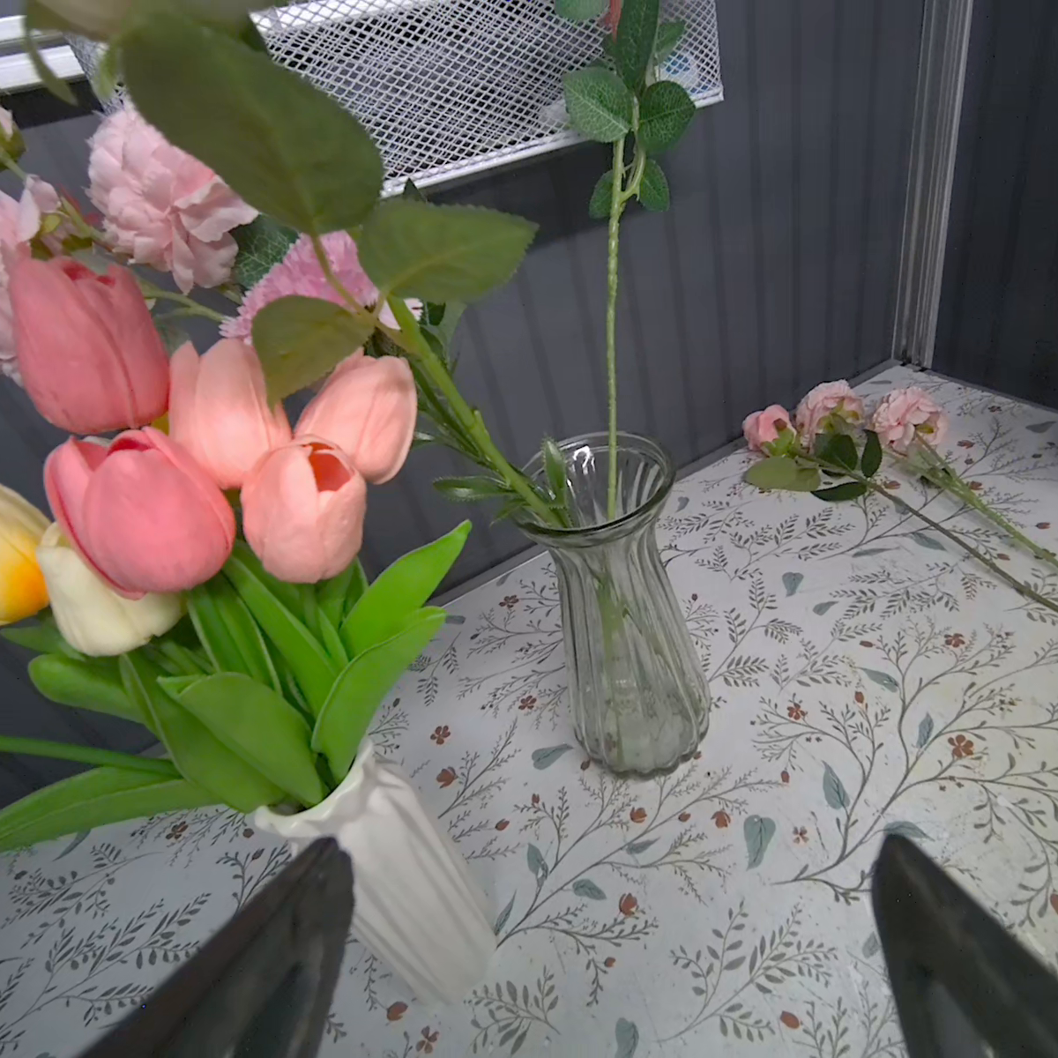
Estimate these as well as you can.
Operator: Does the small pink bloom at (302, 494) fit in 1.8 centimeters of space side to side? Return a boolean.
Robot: False
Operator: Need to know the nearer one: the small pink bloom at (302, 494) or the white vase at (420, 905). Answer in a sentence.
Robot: The small pink bloom at (302, 494) and the white vase at (420, 905) differ in depth, and the closer of them is the small pink bloom.
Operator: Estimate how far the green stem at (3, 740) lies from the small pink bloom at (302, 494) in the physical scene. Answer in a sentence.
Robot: Between the small pink bloom at (302, 494) and the green stem at (3, 740), the distance is 12.4 centimeters.
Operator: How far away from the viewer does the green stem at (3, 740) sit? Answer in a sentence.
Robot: The green stem at (3, 740) has a depth from the camera of 18.3 centimeters.
